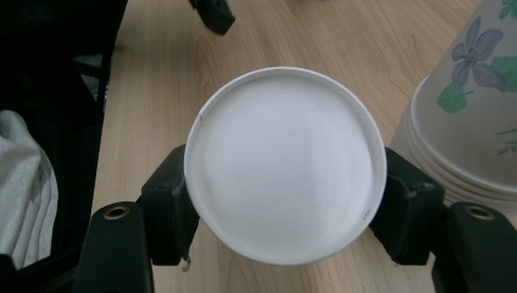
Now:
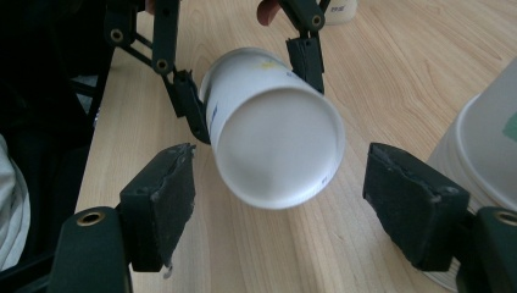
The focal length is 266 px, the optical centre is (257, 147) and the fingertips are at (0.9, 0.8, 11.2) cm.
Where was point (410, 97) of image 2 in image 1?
[395, 70]
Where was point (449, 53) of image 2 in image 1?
[435, 26]
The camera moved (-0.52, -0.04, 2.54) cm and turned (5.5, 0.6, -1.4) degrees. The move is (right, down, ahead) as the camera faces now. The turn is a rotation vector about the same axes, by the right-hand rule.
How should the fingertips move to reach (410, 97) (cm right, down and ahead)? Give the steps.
Match in image 1: (395, 70)
Lens distortion: small
Corrected for the turn = (395, 70) rotated by (-5.5, -0.6, 1.4) degrees = (390, 101)
Disparity in x = 390 - 410 = -20 px
Pixels from centre = 390 - 257 = 133 px
Depth = (focal length × move right - pixels from centre × move ahead) / disparity = (266 × (-0.52) - 133 × 2.54) / (-20) = (-138.32 - 337.82) / (-20) = -476.14 / (-20) = 23.8 cm
Right of the camera = (x - centre x) × depth / focal length = (410 - 257) × 23.8 / 266 = 13.7 cm
Down from the camera = (y - centre y) × depth / focal length = (97 - 147) × 23.8 / 266 = -4.5 cm
From the fingertips = (right, down, depth) - fingertips = (13.7, -4.5, 23.8) - (0.9, 0.8, 11.2) = (12.8, -5.3, 12.6) cm
Would closing now pinch that exact spot? no
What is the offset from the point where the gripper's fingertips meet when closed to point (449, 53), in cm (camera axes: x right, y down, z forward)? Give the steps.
Match in image 1: (435, 26)
Lens distortion: small
Corrected for the turn = (435, 26) rotated by (-5.5, -0.6, 1.4) degrees = (427, 60)
Disparity in x = 427 - 449 = -22 px
Pixels from centre = 427 - 257 = 170 px
Depth = (focal length × move right - pixels from centre × move ahead) / disparity = (266 × (-0.52) - 170 × 2.54) / (-22) = (-138.32 - 431.8) / (-22) = -570.12 / (-22) = 25.9 cm
Right of the camera ≈ 19.0 cm
Down from the camera ≈ -9.3 cm
From the fingertips = (right, down, depth) - fingertips = (19.0, -9.3, 25.9) - (0.9, 0.8, 11.2) = (18.1, -10.1, 14.7) cm
Would closing now pinch that exact spot? no
